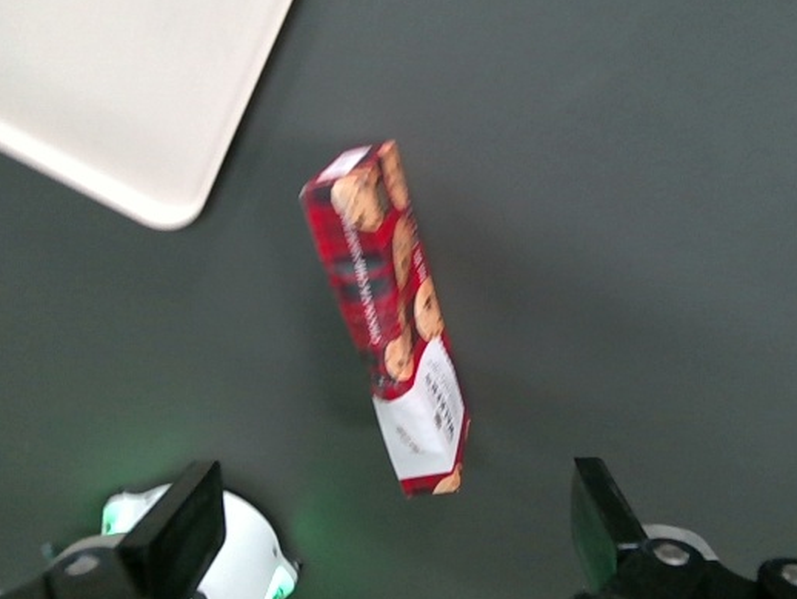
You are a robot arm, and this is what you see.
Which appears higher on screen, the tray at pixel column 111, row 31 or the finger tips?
the tray at pixel column 111, row 31
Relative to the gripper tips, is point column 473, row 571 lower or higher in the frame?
lower
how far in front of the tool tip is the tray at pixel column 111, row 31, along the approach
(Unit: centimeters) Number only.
25.4
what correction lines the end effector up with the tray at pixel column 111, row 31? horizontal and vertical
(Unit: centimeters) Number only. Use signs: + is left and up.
(19.8, 16.8)
